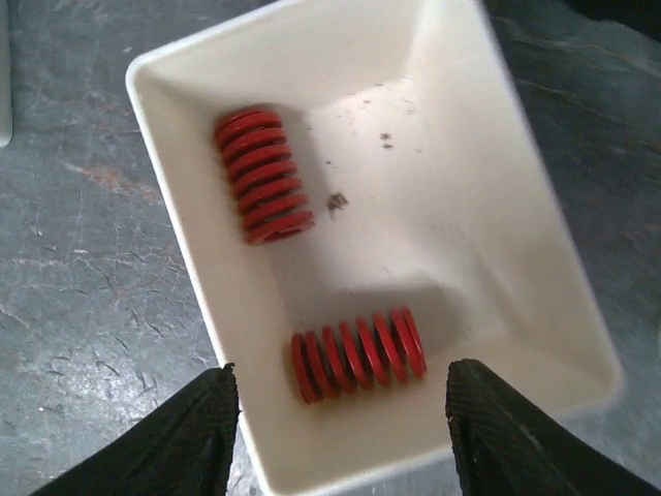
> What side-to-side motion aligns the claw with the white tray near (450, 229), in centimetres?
right 5.3
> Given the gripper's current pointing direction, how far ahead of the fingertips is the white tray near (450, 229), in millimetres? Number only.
95
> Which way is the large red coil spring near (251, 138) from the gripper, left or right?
left
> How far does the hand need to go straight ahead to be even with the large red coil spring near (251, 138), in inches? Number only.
3.7
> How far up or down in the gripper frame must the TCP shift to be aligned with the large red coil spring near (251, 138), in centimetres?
up 3.8
